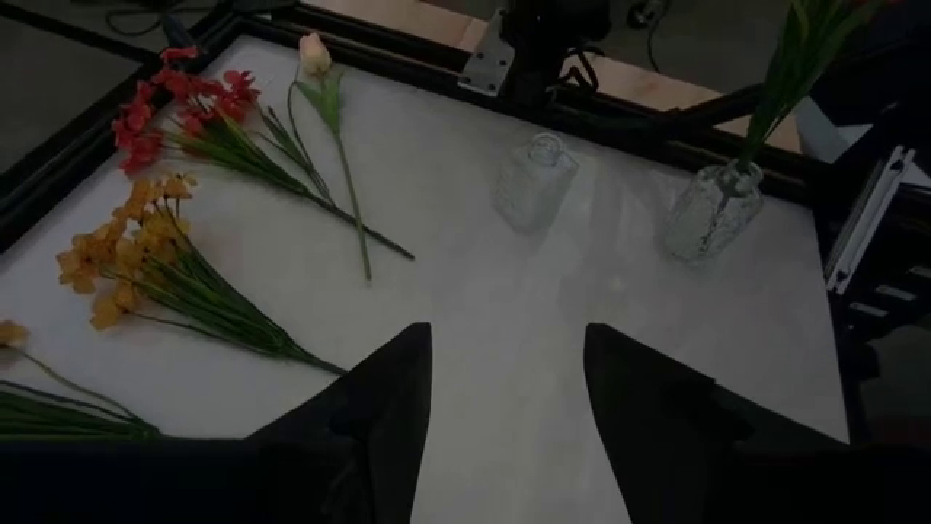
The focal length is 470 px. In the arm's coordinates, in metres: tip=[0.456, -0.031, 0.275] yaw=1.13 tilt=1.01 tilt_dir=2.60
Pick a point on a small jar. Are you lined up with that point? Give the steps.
Small jar: at (534, 181)
Going straight down, the gripper lands: below the image
Error right in the image ≈ 0.079 m
Error up in the image ≈ 0.273 m
Image right, in the arm's axes = (cos(yaw), sin(yaw)) = (cos(1.13), sin(1.13)) = (0.427, 0.904)
Image up, in the arm's axes = (-sin(yaw), cos(yaw)) = (-0.904, 0.427)
Move = error right × image right + error up × image up = 0.079 × (0.427, 0.904) + 0.273 × (-0.904, 0.427) = (-0.213, 0.188) m
New position = tip + move = (0.456, -0.031) + (-0.213, 0.188) = (0.243, 0.157) m
Distance to move = √((-0.213)² + 0.188²) = 0.284 m
Lined up (within 0.02 m)? 0.284 ≥ 0.02, so no
